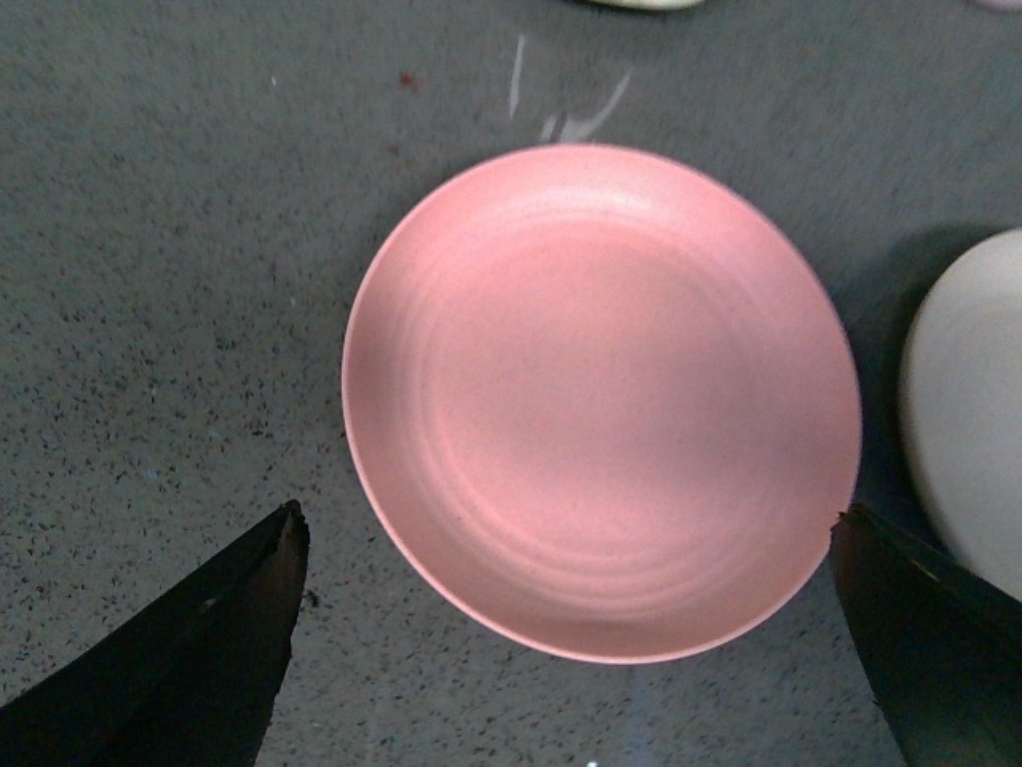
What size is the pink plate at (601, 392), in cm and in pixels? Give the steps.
Actual size ≈ 21.8 cm
Opposite edges: (410, 213), (791, 594)
Size in the image = √((791 − 410)² + (594 − 213)²) = 539 px
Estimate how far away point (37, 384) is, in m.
0.252
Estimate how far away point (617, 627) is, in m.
0.244
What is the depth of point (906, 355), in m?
0.301
